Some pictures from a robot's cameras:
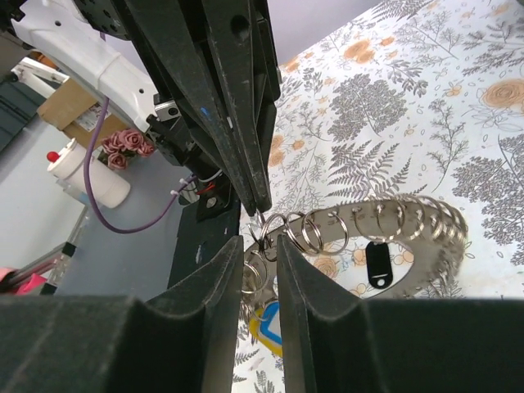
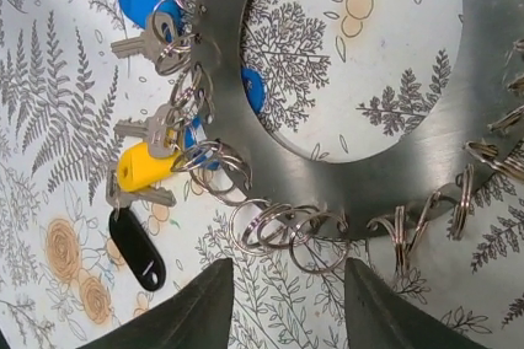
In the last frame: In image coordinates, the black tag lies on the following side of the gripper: left.
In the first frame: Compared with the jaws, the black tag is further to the right in the image.
